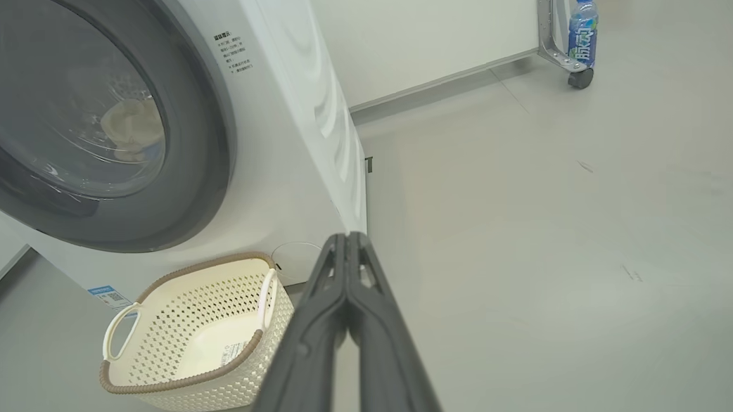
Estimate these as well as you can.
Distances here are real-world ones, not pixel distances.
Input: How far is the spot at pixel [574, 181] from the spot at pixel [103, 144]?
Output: around 87.0 centimetres
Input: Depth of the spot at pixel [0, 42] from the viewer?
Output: around 39.9 centimetres
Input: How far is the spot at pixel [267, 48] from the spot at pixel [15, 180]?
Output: around 45.3 centimetres
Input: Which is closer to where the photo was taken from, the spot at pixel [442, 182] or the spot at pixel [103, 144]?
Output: the spot at pixel [103, 144]
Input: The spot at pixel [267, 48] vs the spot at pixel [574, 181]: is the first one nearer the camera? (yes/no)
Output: yes
